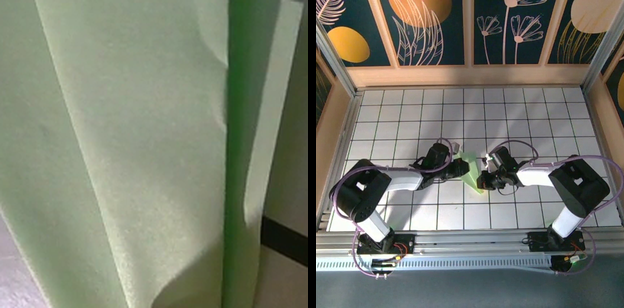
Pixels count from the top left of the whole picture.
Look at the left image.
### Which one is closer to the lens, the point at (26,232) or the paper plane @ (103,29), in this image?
the paper plane @ (103,29)

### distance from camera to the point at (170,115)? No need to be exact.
around 0.08 m

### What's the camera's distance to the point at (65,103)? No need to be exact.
around 0.09 m

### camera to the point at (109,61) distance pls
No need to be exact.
around 0.09 m

